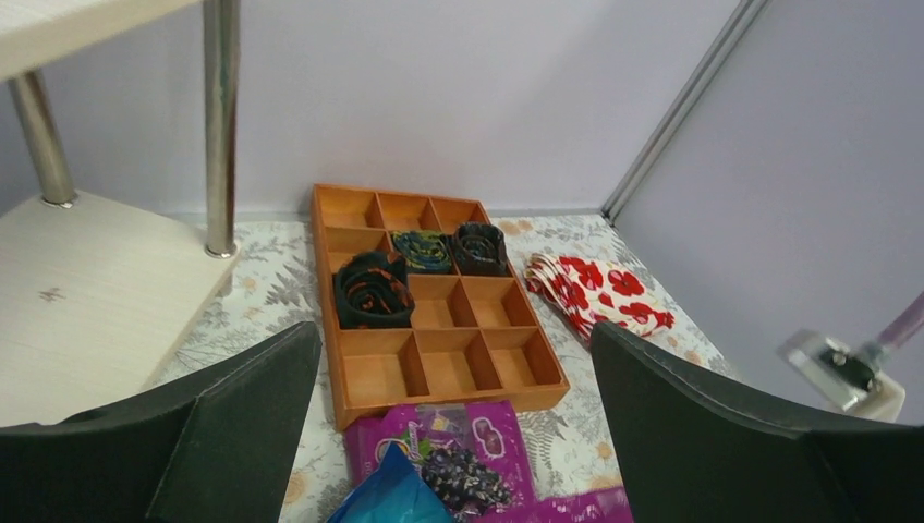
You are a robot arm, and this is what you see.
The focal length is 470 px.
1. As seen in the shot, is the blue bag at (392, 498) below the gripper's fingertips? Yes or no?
yes
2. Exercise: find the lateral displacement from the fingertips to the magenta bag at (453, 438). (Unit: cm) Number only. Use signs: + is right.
-0.7
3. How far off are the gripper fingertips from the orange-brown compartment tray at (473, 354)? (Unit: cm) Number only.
42.3
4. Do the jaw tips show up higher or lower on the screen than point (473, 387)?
higher
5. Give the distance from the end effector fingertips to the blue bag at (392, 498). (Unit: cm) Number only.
26.8
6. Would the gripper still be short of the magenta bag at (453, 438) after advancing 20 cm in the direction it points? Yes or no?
no
